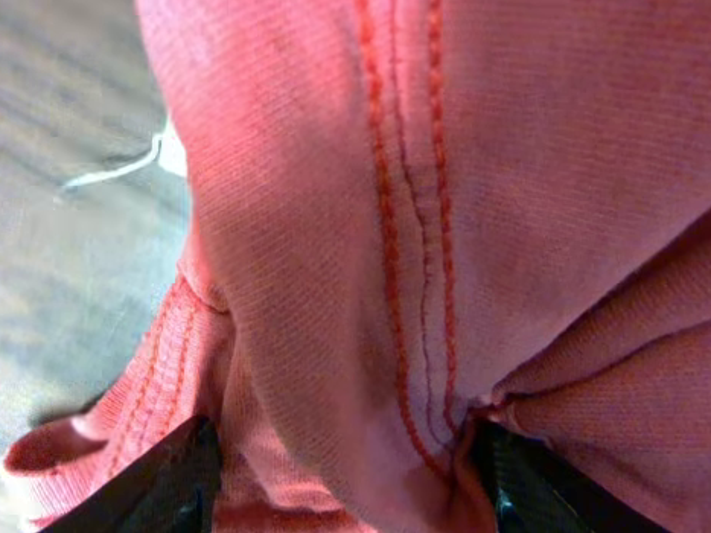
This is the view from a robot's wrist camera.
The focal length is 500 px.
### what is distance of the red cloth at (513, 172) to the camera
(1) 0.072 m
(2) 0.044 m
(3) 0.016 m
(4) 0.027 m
(1)

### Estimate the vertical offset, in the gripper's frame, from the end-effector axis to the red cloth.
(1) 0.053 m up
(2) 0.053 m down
(1)

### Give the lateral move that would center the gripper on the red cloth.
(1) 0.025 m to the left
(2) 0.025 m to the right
(2)

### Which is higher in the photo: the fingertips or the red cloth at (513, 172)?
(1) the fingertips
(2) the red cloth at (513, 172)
(2)

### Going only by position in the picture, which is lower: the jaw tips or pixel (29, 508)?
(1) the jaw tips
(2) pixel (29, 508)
(2)

